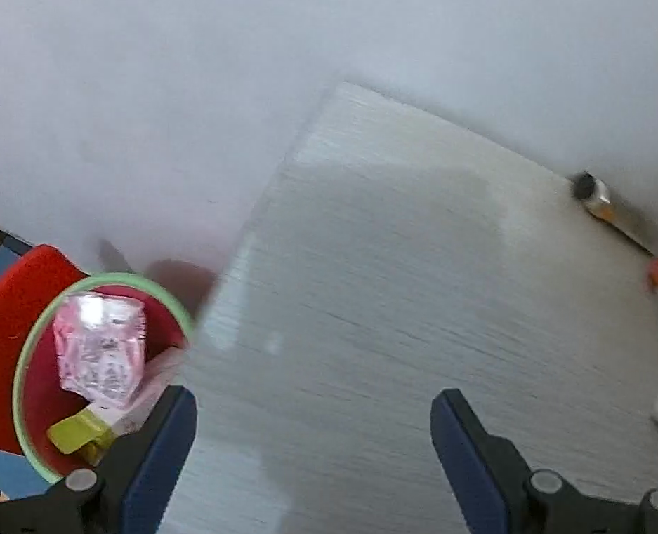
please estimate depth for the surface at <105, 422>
~46.2 centimetres
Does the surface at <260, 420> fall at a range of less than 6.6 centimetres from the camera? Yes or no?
No
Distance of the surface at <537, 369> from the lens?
~19.3 centimetres
